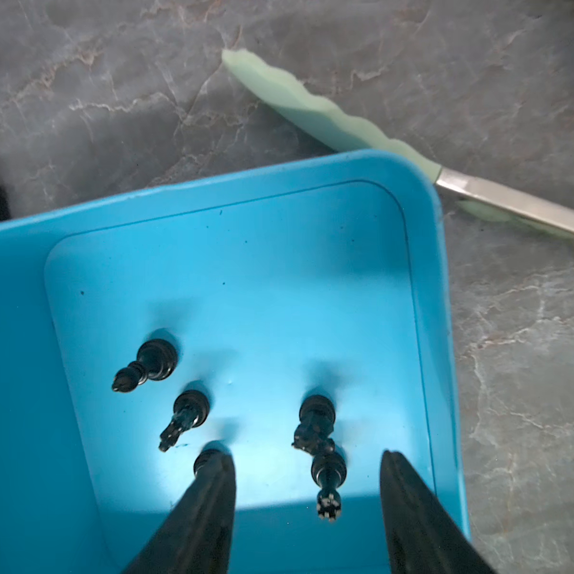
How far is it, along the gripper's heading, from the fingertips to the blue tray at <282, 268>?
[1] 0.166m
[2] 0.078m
[2] 0.078m
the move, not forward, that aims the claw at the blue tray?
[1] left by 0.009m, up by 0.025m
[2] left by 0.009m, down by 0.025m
[1] left by 0.009m, up by 0.025m
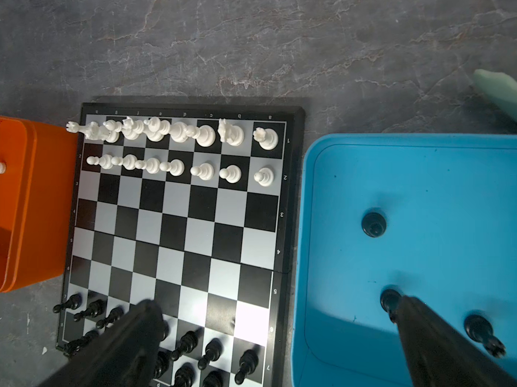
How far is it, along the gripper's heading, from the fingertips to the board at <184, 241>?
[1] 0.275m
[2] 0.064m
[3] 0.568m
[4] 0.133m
[4] 0.133m
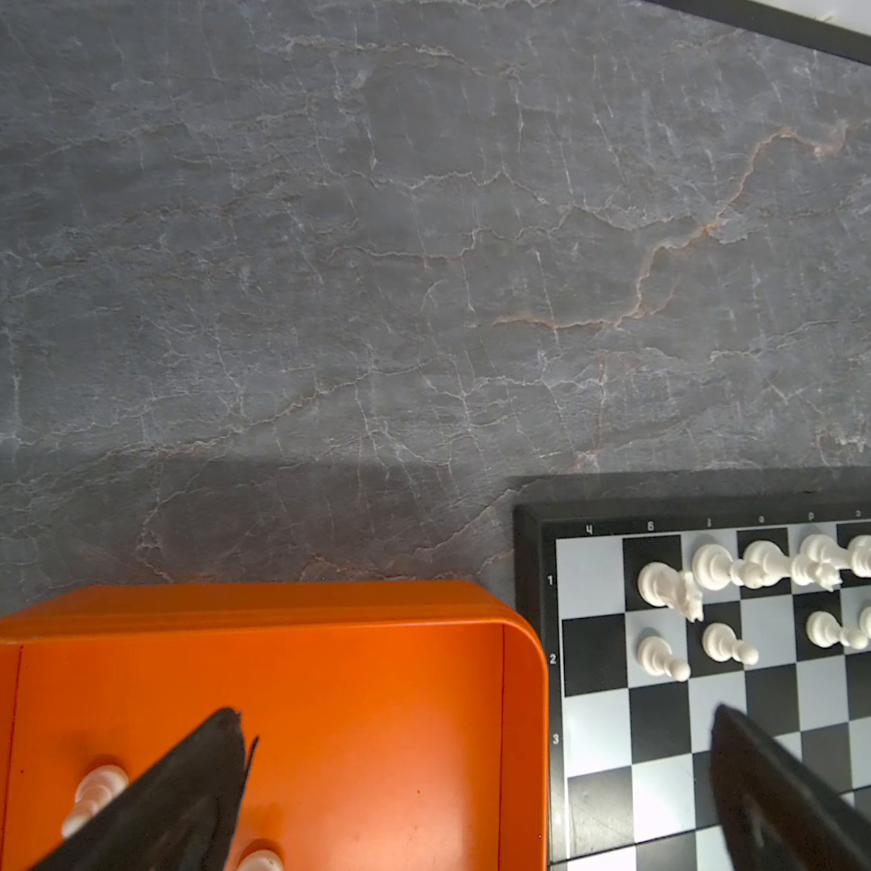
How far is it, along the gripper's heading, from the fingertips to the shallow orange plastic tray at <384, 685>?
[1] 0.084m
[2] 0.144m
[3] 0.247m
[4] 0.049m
[1] 0.084m
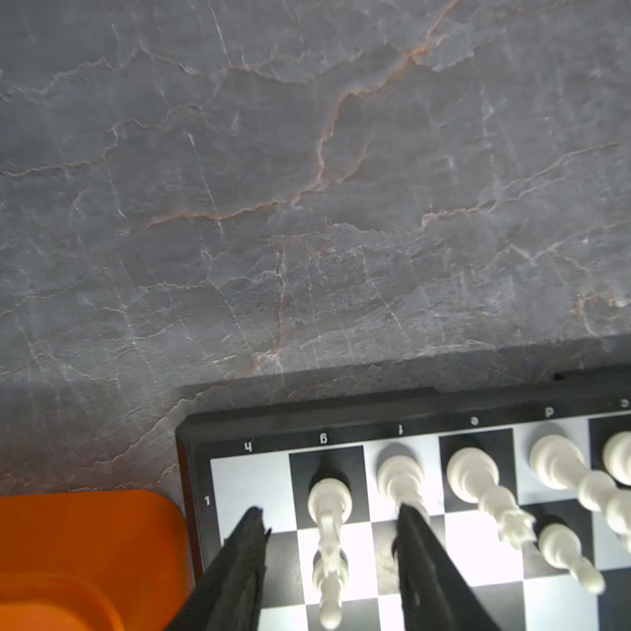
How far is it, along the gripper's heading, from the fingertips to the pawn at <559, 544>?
0.027m
